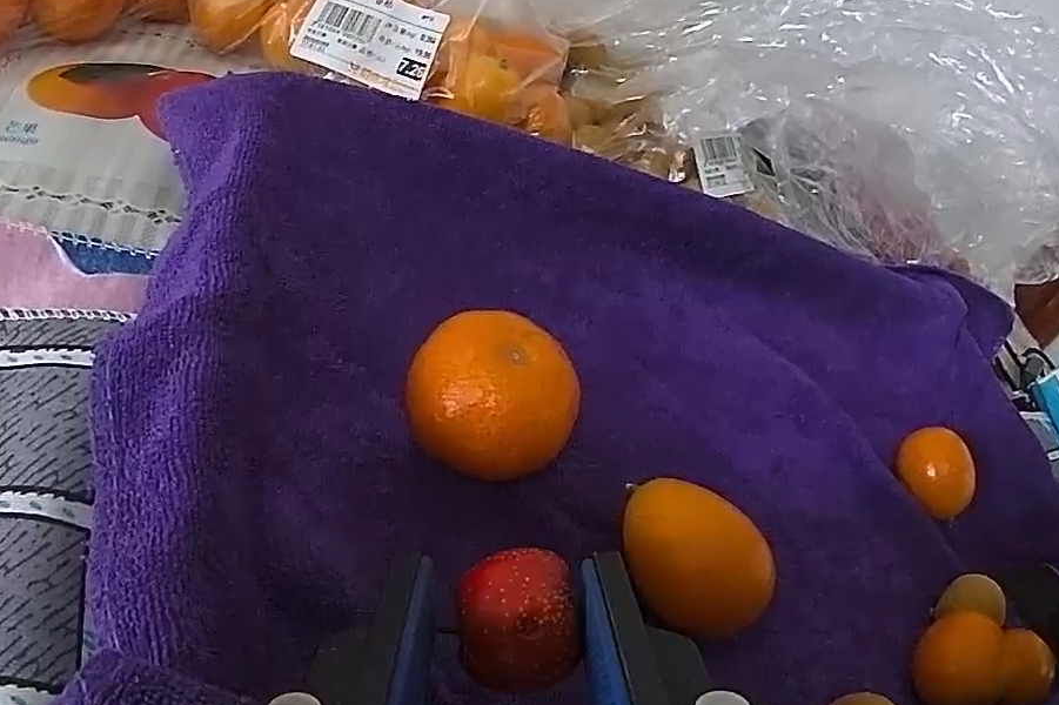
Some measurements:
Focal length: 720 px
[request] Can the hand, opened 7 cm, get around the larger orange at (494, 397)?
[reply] yes
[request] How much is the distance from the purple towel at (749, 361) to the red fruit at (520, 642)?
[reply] 17.0 cm
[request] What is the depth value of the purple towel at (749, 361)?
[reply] 24.8 cm
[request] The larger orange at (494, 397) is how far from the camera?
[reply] 15.5 cm
